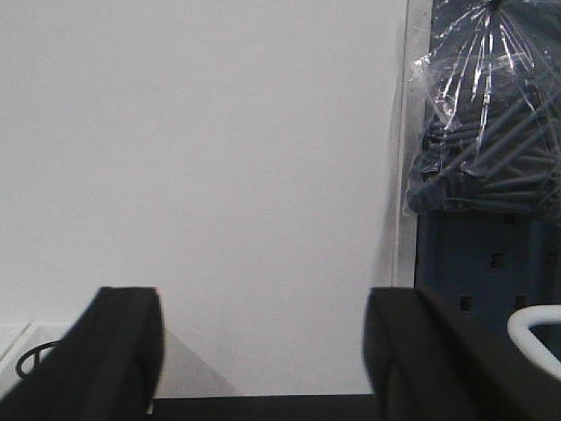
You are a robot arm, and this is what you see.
Input: Find the depth of the surface at (451, 67).
1. 184 centimetres
2. 61 centimetres
3. 106 centimetres
Output: 2
Input: Find the distance between the surface at (90, 319) and the camera.
1. 7 centimetres
2. 10 centimetres
3. 14 centimetres
Output: 2
Input: camera to the surface at (74, 156) distance pls
1. 65 centimetres
2. 96 centimetres
Output: 1
